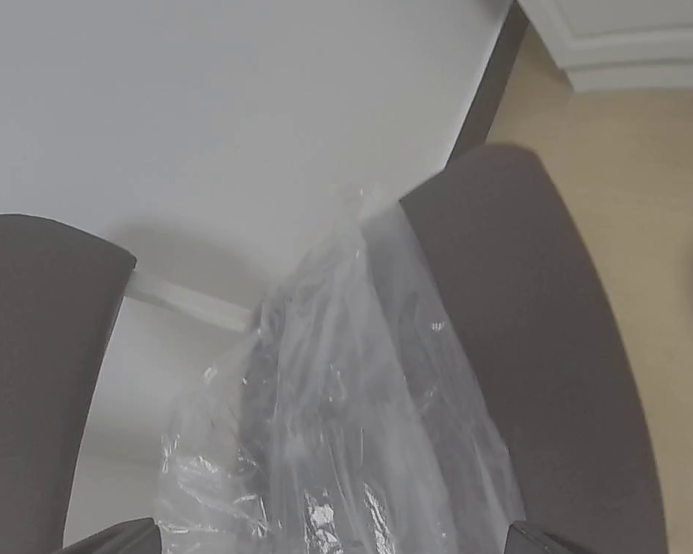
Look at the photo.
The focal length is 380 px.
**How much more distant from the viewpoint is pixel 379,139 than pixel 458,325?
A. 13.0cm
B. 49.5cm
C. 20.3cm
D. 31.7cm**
B

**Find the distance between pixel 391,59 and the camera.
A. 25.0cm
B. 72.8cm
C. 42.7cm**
B

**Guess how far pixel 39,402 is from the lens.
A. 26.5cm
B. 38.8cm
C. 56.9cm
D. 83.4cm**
A

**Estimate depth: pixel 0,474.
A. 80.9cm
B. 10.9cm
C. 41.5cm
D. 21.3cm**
D

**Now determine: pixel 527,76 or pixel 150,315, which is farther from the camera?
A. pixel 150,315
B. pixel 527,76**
B

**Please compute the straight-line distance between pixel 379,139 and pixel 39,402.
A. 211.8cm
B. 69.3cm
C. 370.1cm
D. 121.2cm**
B

